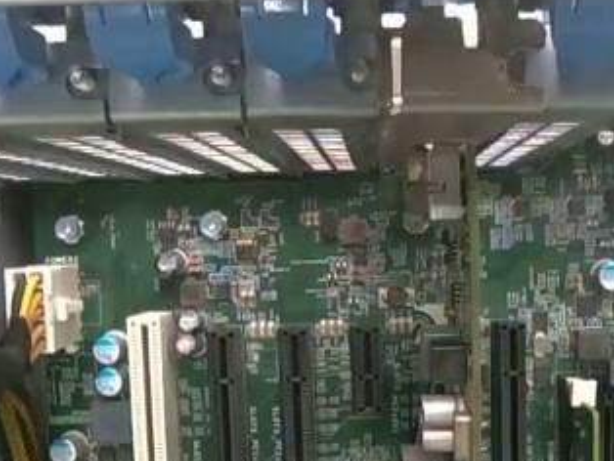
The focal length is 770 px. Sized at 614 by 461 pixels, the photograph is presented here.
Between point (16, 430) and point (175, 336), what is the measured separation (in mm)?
49

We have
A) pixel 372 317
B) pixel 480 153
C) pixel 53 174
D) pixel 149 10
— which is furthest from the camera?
pixel 372 317

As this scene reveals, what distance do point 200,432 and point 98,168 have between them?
3.26 inches

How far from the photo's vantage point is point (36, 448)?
221 mm

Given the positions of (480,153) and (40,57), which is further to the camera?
(480,153)

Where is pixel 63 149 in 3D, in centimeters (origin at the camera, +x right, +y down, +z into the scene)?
(-4.5, -1.5, 15.2)

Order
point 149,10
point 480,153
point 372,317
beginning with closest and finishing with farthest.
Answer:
point 149,10 → point 480,153 → point 372,317

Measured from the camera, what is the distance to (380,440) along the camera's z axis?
8.73 inches

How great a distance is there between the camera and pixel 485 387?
21.8cm

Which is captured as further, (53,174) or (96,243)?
(96,243)

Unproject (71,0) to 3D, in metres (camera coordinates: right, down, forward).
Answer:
(-0.022, -0.022, 0.078)

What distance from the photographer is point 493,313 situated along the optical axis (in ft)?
0.720

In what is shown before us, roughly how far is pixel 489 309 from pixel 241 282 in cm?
7.3

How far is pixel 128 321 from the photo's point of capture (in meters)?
0.217

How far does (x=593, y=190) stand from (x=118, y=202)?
5.40 inches

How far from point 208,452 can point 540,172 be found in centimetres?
12.7

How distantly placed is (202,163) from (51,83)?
66mm

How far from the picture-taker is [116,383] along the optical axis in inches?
8.77

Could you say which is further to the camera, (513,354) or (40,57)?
(513,354)

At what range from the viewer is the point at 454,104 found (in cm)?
11.5

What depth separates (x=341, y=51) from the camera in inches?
4.52

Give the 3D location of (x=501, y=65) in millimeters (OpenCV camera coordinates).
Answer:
(29, -24, 113)

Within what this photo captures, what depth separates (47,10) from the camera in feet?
0.362
